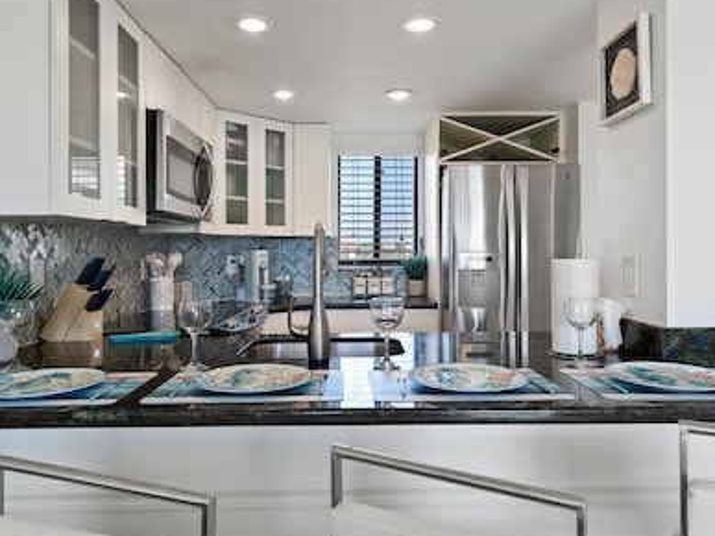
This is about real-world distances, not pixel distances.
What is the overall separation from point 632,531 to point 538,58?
192 cm

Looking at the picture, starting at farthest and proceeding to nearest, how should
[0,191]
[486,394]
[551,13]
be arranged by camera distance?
[551,13], [0,191], [486,394]

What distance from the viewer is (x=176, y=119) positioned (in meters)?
2.50

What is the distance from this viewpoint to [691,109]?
1.58 m

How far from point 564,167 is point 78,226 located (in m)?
2.65

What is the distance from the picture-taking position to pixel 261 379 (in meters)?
1.34

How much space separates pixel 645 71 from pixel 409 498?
4.33 feet

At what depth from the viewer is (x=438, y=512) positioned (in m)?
1.45

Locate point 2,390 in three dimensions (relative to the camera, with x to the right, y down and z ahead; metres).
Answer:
(-0.80, 0.27, 1.25)

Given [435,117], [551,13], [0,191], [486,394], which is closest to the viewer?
[486,394]

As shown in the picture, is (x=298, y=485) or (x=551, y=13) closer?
(x=298, y=485)

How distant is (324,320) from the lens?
1759 millimetres

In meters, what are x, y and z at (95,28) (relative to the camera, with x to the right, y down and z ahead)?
(-0.85, -0.77, 1.75)

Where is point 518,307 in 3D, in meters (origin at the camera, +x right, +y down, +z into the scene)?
(0.92, 0.22, 3.40)

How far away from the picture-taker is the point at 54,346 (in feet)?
6.39

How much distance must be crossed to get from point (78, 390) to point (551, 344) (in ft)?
4.57

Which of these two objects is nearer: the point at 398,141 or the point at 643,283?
the point at 643,283

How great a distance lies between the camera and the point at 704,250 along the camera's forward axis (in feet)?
5.27

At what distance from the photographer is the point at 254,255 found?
3912 millimetres

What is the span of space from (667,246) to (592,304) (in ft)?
0.82

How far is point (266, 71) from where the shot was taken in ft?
8.86

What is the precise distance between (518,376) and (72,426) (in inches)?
38.6

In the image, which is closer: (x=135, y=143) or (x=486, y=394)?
(x=486, y=394)
